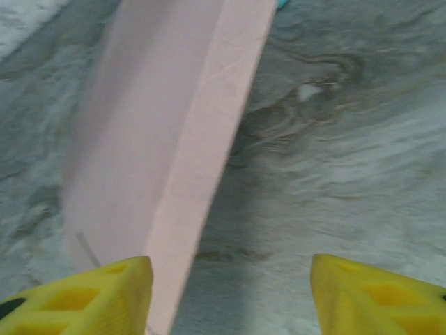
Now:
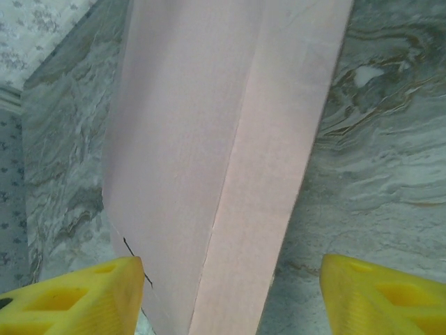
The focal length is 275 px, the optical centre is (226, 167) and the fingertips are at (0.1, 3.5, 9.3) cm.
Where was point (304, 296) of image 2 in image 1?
[252, 278]
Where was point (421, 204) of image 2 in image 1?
[345, 197]
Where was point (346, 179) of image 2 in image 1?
[289, 177]
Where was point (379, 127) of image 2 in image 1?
[316, 135]
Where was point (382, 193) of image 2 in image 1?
[317, 189]
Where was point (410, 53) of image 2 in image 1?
[341, 76]
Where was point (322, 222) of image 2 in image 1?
[268, 214]
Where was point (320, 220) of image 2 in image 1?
[267, 212]
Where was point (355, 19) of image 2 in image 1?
[300, 45]
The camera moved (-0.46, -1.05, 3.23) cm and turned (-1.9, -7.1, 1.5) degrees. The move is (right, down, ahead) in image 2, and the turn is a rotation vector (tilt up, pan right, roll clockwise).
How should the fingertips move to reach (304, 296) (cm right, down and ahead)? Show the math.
Match in image 1: (252, 278)
Lens distortion: small
With the camera's turn undone = (252, 278) rotated by (1.9, 7.1, -1.5) degrees = (289, 268)
Shift in y = 268 − 296 = -28 px
Pixels from centre = 268 − 167 = 101 px
Depth = (focal length × move down − pixels from centre × move ahead) ÷ shift = (275 × (-1.05) − 101 × 3.23) ÷ (-28) = (-288.75 − 326.23) ÷ (-28) = -614.98 ÷ (-28) = 22.0 cm
Right of the camera ≈ 6.4 cm
Down from the camera ≈ 10.4 cm
Offset = (right, down, depth) − fingertips = (6.4, 10.4, 22.0) − (0.1, 3.5, 9.3) = (6.3, 6.9, 12.7) cm
Would closing now pinch that exact spot? no
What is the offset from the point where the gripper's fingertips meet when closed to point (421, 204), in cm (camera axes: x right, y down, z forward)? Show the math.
Match in image 1: (345, 197)
Lens distortion: small
With the camera's turn undone = (345, 197) rotated by (1.9, 7.1, -1.5) degrees = (388, 186)
Shift in x = 388 − 421 = -33 px
Pixels from centre = 388 − 226 = 162 px
Depth = (focal length × move right − pixels from centre × move ahead) ÷ shift = (275 × (-0.46) − 162 × 3.23) ÷ (-33) = (-126.5 − 523.26) ÷ (-33) = -649.76 ÷ (-33) = 19.7 cm
Right of the camera ≈ 14.2 cm
Down from the camera ≈ 2.6 cm
Offset = (right, down, depth) − fingertips = (14.2, 2.6, 19.7) − (0.1, 3.5, 9.3) = (14.1, -0.9, 10.4) cm
Would closing now pinch that exact spot? no
